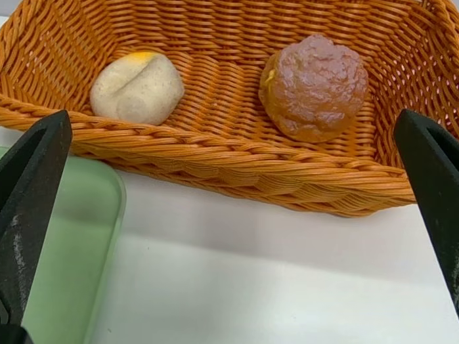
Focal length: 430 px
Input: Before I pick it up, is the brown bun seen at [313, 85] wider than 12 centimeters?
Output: nope
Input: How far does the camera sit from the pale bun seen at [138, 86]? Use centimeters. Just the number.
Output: 29.3
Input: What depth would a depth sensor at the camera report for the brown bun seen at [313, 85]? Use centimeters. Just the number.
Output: 28.2
